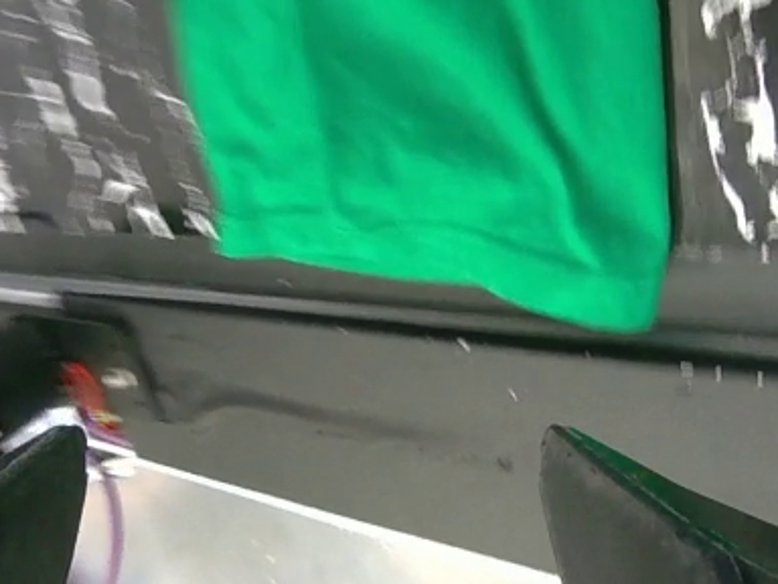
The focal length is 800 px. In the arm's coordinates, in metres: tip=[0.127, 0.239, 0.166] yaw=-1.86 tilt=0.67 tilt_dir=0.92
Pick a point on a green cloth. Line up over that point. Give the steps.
Green cloth: pixel (418, 31)
Spot straight below the gripper: (595, 174)
Gap right in the picture: about -0.061 m
Gap up in the picture: about 0.035 m
Picture right, in the arm's axes = (cos(yaw), sin(yaw)) = (cos(-1.86), sin(-1.86)) = (-0.285, -0.958)
Picture up, in the arm's axes = (-sin(yaw), cos(yaw)) = (0.958, -0.285)
Move = gap right * picture right + gap up * picture up = -0.061 * (-0.285, -0.958) + 0.035 * (0.958, -0.285) = (0.051, 0.048) m
New position = tip + move = (0.127, 0.239) + (0.051, 0.048) = (0.178, 0.287) m
Distance to move = sqrt(0.051^2 + 0.048^2) = 0.070 m
Lined up before the move (within 0.02 m)? 0.070 >= 0.02, so no
